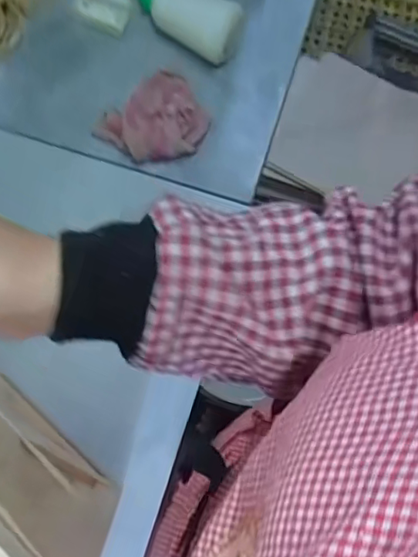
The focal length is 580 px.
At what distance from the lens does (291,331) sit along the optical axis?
0.27 metres

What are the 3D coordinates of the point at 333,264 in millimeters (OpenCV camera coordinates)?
(58, -7, 271)

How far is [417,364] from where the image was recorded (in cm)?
19.4

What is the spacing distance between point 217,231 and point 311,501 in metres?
0.14

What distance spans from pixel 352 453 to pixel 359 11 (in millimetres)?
1195

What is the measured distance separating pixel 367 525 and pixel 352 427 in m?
0.04

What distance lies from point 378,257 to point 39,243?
0.16m

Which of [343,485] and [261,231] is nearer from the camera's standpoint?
[343,485]

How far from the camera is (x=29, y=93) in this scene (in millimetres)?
679

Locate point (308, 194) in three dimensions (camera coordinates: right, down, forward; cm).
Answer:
(13.5, -11.5, 79.7)

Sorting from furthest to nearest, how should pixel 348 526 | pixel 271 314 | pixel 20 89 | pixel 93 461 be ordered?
pixel 20 89 → pixel 93 461 → pixel 271 314 → pixel 348 526

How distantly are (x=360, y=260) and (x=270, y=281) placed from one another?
4.7cm

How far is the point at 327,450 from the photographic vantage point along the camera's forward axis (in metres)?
0.20

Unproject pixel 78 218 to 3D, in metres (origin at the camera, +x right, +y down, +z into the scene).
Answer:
(-0.159, -0.073, 0.702)

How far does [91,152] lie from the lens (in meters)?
0.66

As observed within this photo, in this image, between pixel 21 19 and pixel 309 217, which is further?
pixel 21 19

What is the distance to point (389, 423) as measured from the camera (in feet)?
0.60

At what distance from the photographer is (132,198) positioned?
0.68 metres

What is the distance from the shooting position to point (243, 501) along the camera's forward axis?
25.9 centimetres

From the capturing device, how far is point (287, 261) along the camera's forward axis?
0.906ft

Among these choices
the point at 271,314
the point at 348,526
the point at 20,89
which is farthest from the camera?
the point at 20,89

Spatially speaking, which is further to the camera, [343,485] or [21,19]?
[21,19]

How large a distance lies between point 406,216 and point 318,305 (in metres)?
0.06
